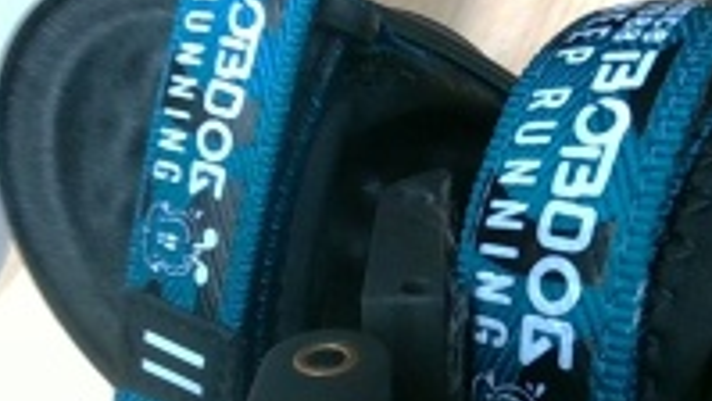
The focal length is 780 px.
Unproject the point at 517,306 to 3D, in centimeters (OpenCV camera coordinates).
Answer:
(1.7, 1.1, 8.0)

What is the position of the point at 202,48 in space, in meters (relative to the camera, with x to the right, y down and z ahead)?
(-0.018, -0.018, 0.098)

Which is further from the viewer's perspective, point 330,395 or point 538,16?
point 538,16

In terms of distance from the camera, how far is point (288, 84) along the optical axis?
3.71 inches

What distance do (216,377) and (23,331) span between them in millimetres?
100

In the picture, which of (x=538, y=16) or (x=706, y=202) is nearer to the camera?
(x=706, y=202)

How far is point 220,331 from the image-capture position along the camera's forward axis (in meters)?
0.101

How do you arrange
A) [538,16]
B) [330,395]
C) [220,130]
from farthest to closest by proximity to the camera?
[538,16]
[220,130]
[330,395]

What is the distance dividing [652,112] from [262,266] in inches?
2.00

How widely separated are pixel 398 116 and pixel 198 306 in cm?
3.8

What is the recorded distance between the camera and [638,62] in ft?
0.258

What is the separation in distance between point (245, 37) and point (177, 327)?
0.126ft

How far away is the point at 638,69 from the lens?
0.257 ft

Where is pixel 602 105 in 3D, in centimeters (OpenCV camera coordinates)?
(2.6, -1.0, 7.9)

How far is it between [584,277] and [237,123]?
46 millimetres

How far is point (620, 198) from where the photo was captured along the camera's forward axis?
0.244ft

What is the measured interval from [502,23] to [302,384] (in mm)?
114

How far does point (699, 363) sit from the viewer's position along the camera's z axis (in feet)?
0.247

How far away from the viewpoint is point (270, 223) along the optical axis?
0.098 m

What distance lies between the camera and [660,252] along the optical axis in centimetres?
7.4

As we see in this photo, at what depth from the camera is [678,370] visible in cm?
7.5

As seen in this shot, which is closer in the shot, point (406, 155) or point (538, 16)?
point (406, 155)

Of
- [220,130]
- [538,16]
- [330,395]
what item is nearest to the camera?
[330,395]
